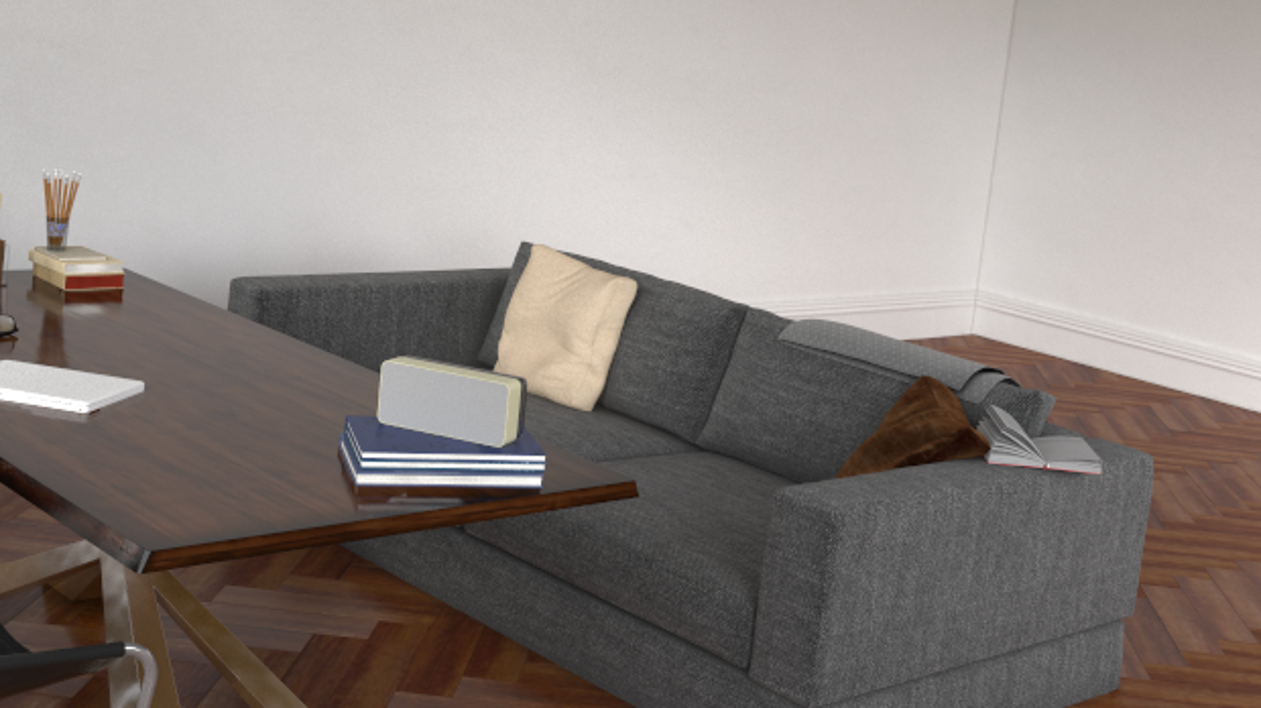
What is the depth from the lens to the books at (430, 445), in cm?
345.0
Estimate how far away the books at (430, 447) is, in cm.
345.2
